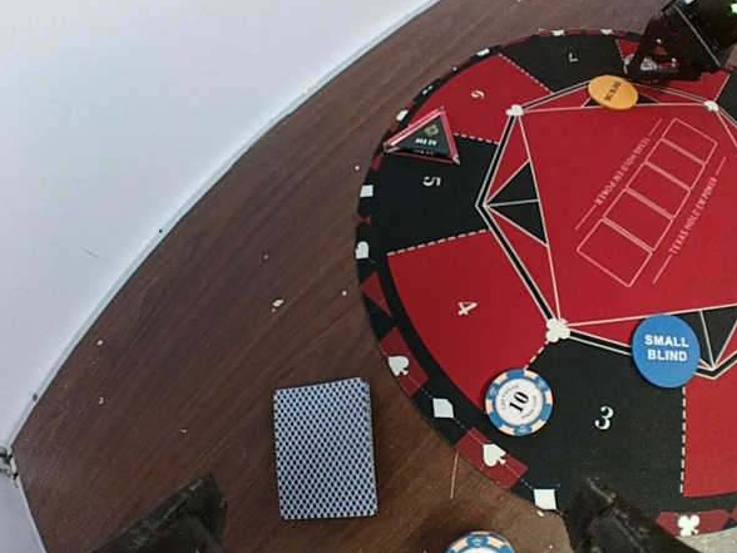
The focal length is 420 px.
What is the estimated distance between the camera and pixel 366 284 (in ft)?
1.002

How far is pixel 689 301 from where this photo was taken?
8.89 inches

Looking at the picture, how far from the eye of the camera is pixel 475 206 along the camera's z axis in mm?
310

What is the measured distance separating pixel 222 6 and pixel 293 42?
3.87 inches

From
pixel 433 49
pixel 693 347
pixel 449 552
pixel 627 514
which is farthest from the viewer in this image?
pixel 433 49

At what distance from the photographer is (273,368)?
0.980 ft

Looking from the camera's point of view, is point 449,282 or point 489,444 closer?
point 489,444

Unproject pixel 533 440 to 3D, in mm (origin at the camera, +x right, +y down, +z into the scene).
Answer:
(96, 96, 222)

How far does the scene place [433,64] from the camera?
0.415 meters

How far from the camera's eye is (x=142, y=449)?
11.76 inches

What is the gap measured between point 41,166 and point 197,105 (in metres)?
0.168

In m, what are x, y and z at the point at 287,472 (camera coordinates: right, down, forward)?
(-0.052, 0.121, 0.242)

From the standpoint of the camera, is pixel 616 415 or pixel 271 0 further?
pixel 271 0

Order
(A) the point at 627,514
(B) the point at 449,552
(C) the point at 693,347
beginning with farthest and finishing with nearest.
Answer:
(C) the point at 693,347
(B) the point at 449,552
(A) the point at 627,514

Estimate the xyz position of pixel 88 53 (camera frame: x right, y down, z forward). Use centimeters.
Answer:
(-24.8, -19.6, 28.2)

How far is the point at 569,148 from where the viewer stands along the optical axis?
311 mm

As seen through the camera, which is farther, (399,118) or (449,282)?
(399,118)

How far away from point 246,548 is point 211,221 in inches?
11.55

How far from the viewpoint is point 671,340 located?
0.709 feet

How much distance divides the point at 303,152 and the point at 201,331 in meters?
0.196

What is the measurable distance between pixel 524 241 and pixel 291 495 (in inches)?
9.11

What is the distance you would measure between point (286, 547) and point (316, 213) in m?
0.260

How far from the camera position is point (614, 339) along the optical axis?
0.764 ft
